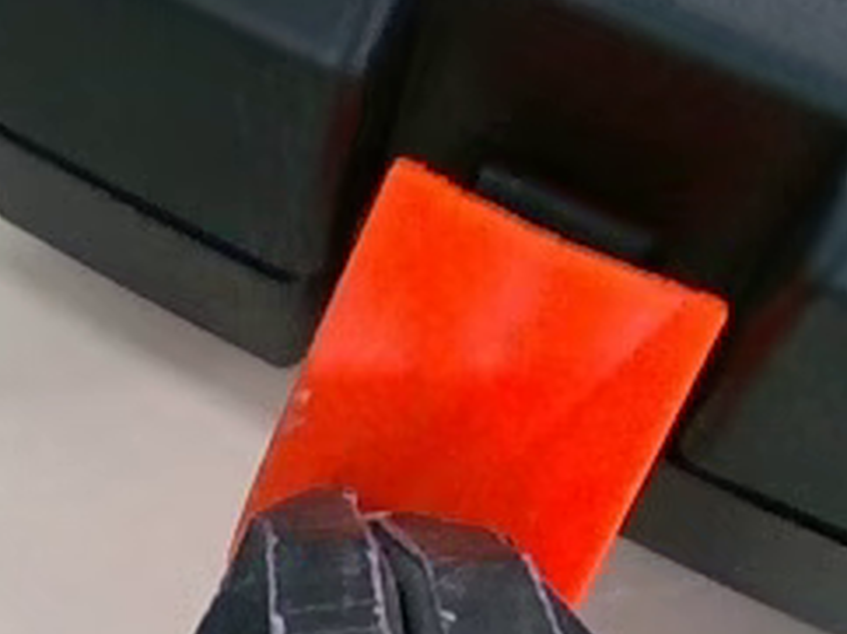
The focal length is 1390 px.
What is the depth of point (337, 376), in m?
0.102
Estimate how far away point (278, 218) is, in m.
0.117
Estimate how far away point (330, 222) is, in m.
0.115
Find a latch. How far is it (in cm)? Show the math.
Location: (519, 373)
Edge pixels: (313, 341), (642, 489)
Size in the image = sqrt((642 - 313)^2 + (489 - 341)^2) = 361 px
Real size: about 2.6 cm
Depth = focal length * real size / size in the image = 1390 * 2.6 / 361 = 10.0 cm
